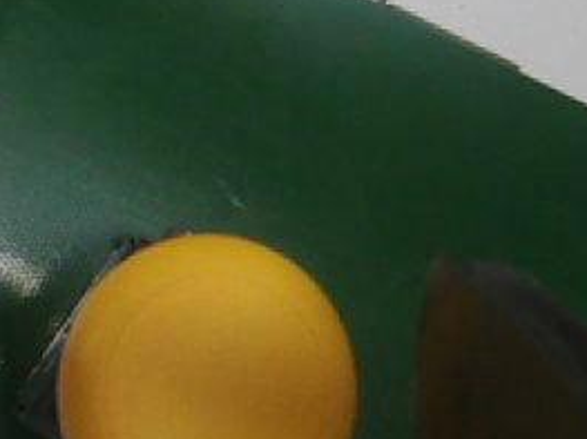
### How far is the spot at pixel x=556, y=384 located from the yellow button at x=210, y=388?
Somewhere around 5 cm.

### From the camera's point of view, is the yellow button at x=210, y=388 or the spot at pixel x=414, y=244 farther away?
The spot at pixel x=414, y=244 is further away.

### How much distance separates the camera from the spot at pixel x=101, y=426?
13 cm from the camera.

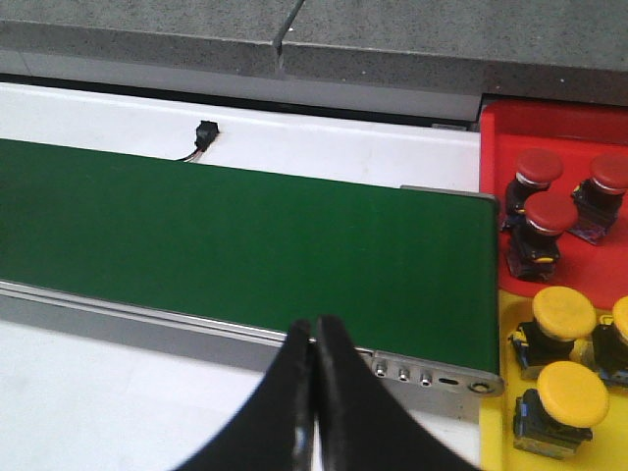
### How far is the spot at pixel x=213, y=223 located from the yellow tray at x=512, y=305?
Somewhere around 24 cm.

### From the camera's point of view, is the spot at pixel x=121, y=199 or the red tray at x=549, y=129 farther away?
The red tray at x=549, y=129 is further away.

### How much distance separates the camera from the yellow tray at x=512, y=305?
37 cm from the camera.

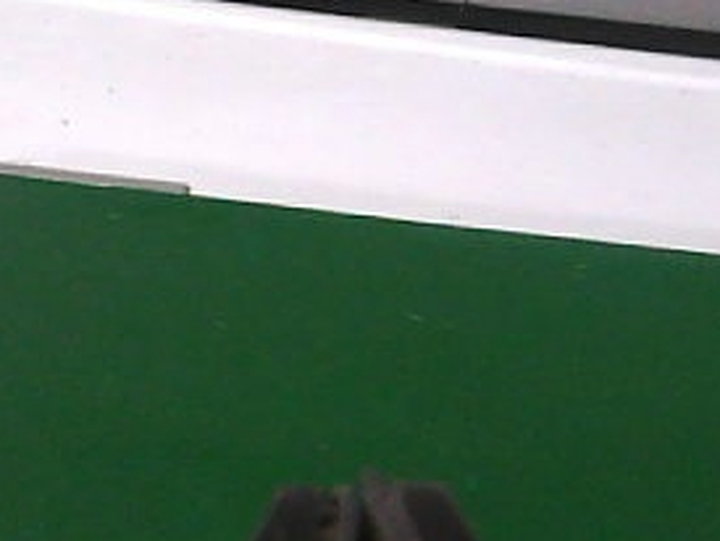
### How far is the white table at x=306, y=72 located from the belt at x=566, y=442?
Somewhere around 25 cm.

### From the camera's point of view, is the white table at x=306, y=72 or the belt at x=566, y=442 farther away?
The white table is further away.

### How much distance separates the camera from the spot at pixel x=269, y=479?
37 cm from the camera.

